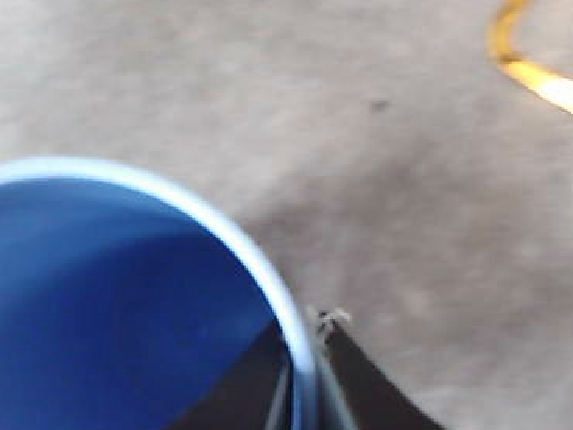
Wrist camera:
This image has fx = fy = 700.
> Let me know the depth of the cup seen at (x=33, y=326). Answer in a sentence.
Along the camera's viewing axis, the cup seen at (x=33, y=326) is 0.159 metres out.
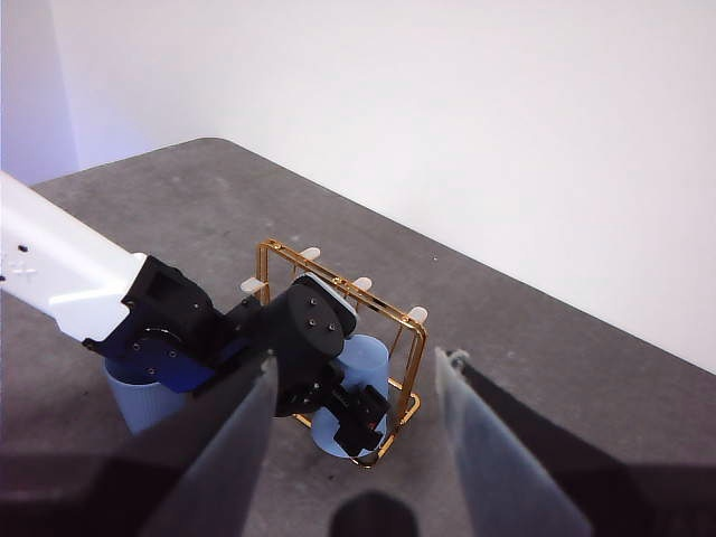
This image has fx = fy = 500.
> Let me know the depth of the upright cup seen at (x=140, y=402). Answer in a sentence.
Along the camera's viewing axis, the upright cup seen at (x=140, y=402) is 0.486 metres out.
